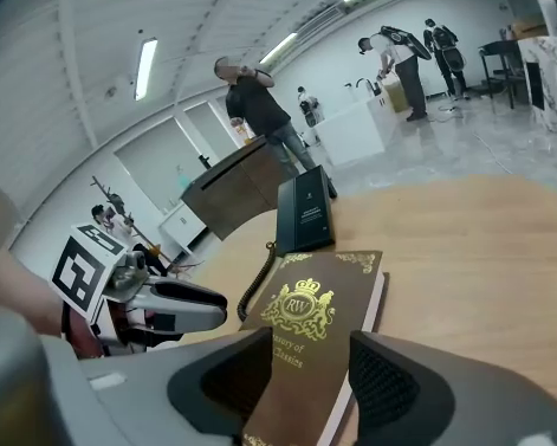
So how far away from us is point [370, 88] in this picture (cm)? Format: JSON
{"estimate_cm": 173.8}

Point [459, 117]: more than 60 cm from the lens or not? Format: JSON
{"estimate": true}

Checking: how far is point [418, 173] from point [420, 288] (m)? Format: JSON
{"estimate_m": 1.295}

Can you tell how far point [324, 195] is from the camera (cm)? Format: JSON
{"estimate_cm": 32.8}

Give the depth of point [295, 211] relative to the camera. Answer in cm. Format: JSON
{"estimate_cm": 35.6}

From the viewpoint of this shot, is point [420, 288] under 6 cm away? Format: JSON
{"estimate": false}

